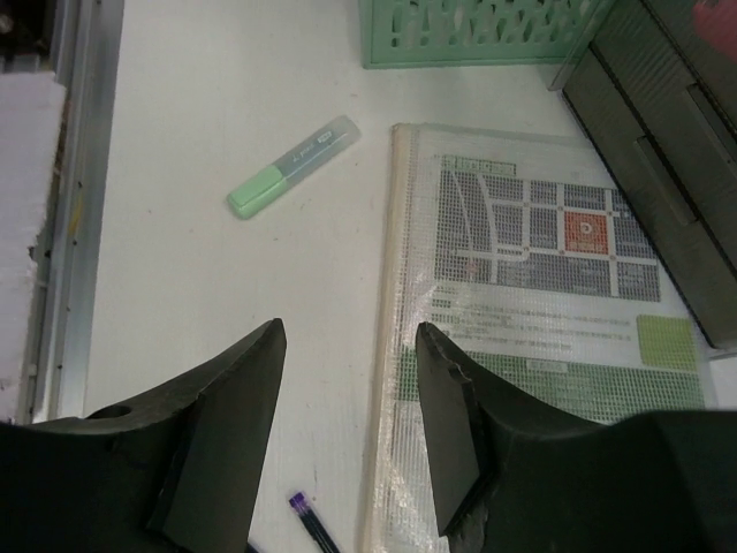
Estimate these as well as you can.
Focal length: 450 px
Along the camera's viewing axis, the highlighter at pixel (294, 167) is 352 mm out.
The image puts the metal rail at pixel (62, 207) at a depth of 351 mm.
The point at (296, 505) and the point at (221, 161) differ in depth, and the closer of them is the point at (296, 505).
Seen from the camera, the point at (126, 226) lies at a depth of 346 mm.
